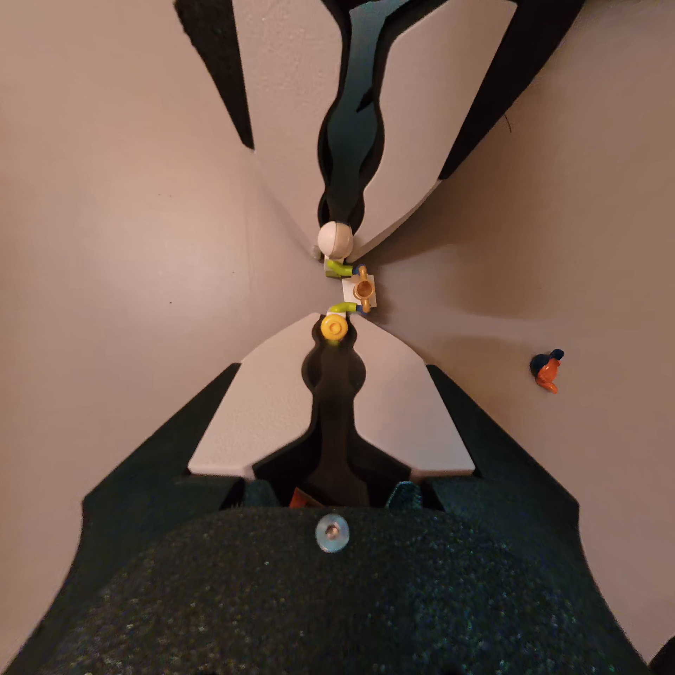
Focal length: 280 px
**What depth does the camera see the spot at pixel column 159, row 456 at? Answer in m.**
0.06

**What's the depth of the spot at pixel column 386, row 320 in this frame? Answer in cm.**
15

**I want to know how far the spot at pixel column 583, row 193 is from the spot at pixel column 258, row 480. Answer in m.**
0.20

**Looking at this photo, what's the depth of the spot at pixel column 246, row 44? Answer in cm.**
7

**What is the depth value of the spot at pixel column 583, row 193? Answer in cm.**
15

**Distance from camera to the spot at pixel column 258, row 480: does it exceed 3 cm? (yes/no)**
yes

